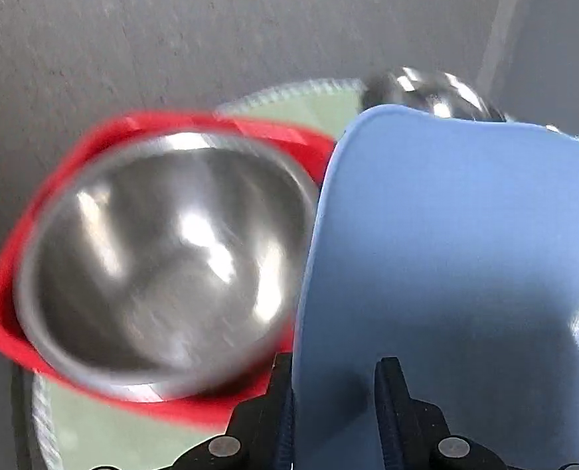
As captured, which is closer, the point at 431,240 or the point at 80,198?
the point at 431,240

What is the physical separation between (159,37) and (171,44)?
37 millimetres

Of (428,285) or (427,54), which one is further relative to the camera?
(427,54)

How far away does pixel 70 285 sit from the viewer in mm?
259

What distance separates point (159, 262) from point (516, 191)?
248 millimetres

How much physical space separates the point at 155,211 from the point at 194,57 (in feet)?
2.499

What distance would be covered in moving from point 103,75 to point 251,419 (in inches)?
39.29

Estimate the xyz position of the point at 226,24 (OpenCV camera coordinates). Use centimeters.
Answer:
(-16.1, -50.8, 88.4)

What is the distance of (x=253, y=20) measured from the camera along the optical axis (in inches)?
35.22

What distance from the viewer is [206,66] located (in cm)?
95.2

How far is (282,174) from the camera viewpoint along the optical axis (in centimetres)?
28.7

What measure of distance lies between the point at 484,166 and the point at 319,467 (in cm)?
13.2

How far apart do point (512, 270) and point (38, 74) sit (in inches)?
40.48

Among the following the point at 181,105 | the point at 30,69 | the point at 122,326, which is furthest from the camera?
the point at 181,105

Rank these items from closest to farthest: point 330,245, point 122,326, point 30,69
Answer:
point 330,245 < point 122,326 < point 30,69

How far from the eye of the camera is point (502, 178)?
157 millimetres

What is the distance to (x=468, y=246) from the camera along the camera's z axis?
16.4 cm

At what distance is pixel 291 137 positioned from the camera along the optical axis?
315 millimetres

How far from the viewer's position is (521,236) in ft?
0.542

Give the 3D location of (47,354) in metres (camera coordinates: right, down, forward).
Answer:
(-0.147, 0.068, 0.204)

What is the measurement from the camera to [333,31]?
980 millimetres

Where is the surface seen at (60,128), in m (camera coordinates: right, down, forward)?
(-0.602, -0.284, 0.918)

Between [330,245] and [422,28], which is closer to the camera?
[330,245]
